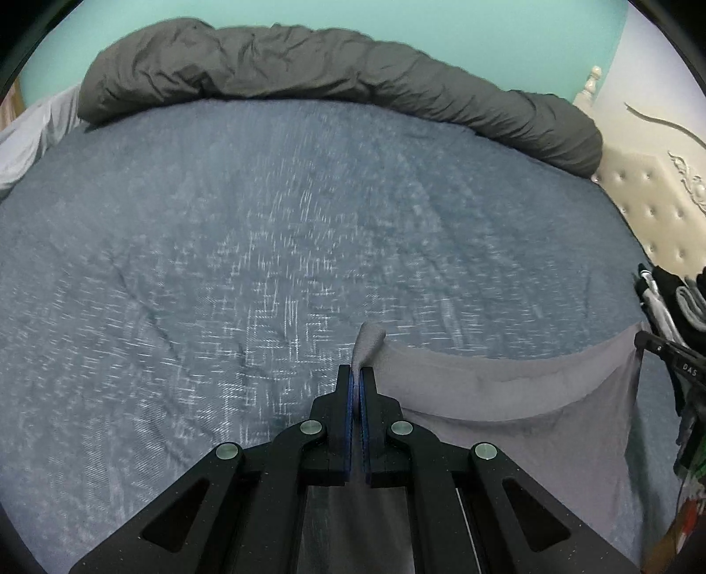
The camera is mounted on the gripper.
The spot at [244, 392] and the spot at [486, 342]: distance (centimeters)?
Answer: roughly 21.2 centimeters
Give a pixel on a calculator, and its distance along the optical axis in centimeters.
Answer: not found
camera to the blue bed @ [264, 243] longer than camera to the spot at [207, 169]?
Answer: no
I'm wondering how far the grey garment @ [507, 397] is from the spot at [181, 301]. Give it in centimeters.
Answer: roughly 25.3 centimeters
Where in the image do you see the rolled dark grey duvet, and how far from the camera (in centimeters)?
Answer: [331, 74], 45.2 centimeters
